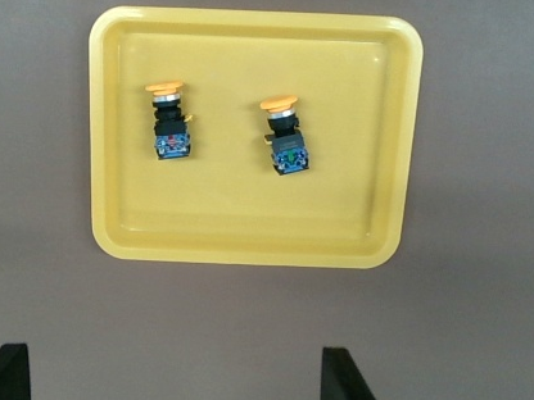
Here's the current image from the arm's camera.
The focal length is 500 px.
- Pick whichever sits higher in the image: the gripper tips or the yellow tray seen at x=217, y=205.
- In the image, the yellow tray seen at x=217, y=205 appears higher than the gripper tips.
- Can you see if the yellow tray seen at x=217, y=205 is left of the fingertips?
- No.
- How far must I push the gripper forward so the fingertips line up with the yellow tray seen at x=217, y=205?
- 15.5 inches in the pointing direction.
